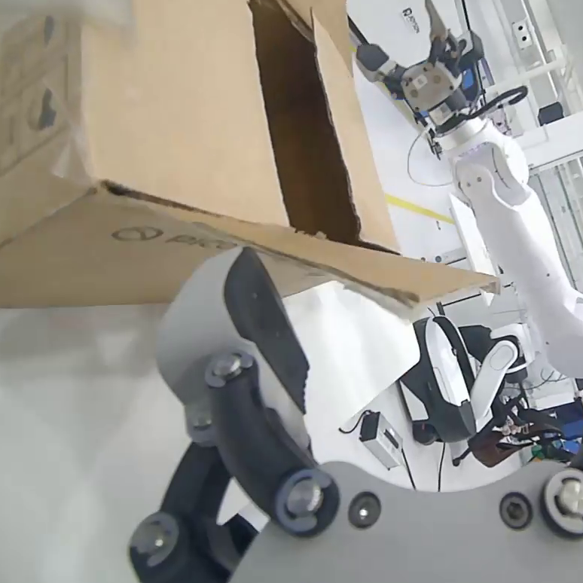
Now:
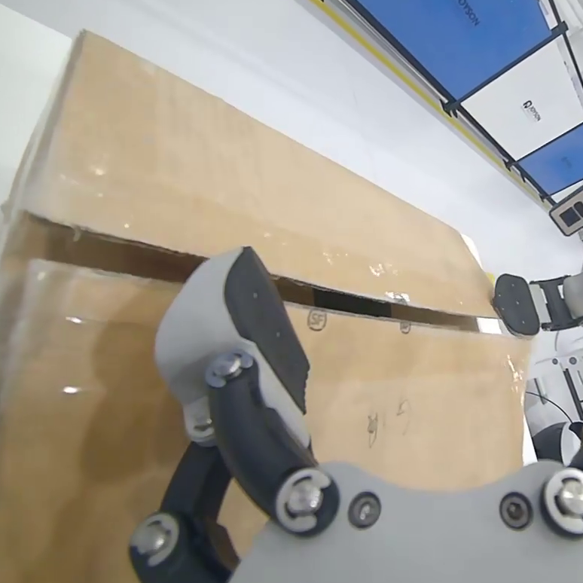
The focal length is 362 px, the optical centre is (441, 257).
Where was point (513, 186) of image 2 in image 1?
[387, 101]
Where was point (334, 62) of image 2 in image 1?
out of view
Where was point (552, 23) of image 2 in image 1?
out of view
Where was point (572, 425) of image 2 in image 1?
[433, 318]
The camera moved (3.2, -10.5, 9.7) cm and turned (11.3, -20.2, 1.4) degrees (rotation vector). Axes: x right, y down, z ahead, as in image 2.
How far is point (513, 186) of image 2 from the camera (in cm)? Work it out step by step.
Match in image 1: (387, 101)
Lens distortion: small
Corrected for the turn = (387, 101) rotated by (-11.3, 20.2, -1.4) degrees = (513, 179)
Shift in y = 179 - 186 = -7 px, too small to triangulate
Depth ≈ 413.6 cm
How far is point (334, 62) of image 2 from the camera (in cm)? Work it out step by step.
Match in image 1: out of view, so can't triangulate
Depth ≈ 191.2 cm
